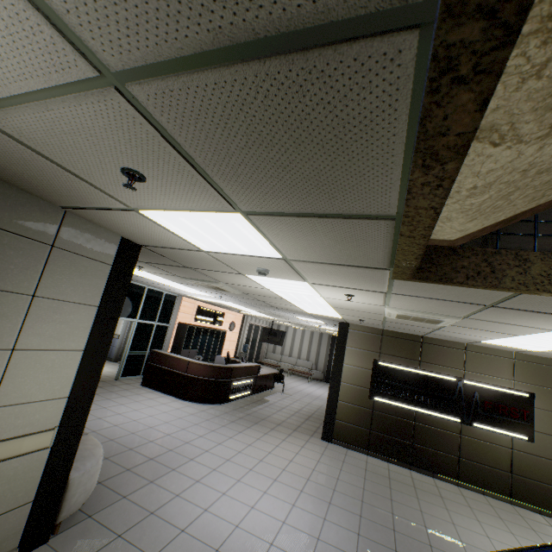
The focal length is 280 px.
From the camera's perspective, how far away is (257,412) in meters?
8.88

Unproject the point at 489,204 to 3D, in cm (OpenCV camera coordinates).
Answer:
(130, -43, 168)

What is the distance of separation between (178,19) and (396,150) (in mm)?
790

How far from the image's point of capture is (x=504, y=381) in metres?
6.64

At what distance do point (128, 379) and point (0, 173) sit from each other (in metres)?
9.31

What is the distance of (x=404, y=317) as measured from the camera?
4605mm

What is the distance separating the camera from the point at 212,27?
72 centimetres

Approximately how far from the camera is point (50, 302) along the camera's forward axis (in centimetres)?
266

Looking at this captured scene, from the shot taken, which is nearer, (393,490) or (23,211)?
(23,211)

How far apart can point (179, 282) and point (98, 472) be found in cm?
404

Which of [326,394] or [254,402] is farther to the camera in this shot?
[326,394]

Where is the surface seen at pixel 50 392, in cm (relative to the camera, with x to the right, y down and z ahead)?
(-225, 117, 275)

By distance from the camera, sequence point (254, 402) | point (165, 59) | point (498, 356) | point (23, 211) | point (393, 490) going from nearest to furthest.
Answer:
point (165, 59)
point (23, 211)
point (393, 490)
point (498, 356)
point (254, 402)

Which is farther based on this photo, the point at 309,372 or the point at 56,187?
the point at 309,372

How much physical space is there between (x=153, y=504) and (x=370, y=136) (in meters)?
4.95

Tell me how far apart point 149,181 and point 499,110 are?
1.73m

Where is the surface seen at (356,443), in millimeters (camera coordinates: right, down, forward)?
(2141, 4454, 7328)

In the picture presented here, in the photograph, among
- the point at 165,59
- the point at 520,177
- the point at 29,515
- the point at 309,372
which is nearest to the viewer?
the point at 165,59

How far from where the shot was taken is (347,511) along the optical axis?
4.52 meters

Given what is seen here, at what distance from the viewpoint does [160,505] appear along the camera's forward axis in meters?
3.75

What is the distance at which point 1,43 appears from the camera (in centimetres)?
91

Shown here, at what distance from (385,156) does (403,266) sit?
1123 mm

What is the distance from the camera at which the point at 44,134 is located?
141cm
